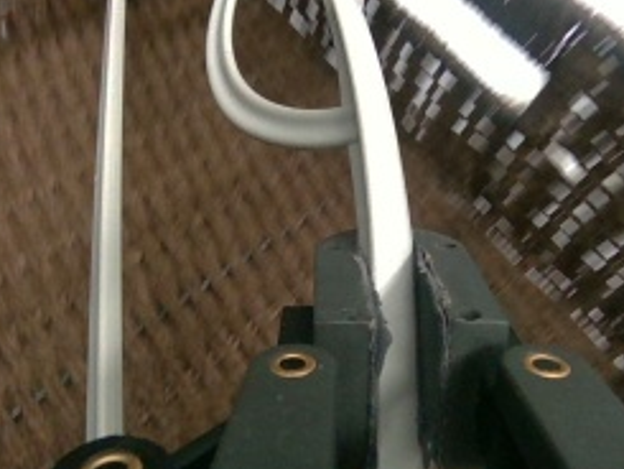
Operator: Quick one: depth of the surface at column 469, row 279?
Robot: The camera is separated from the surface at column 469, row 279 by 9.0 cm.
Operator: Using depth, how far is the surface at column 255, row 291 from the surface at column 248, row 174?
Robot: The vector from the surface at column 255, row 291 to the surface at column 248, row 174 has a length of 5.9 cm.
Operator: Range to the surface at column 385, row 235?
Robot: The depth of the surface at column 385, row 235 is 10.8 cm.
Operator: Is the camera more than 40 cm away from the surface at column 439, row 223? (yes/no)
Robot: no
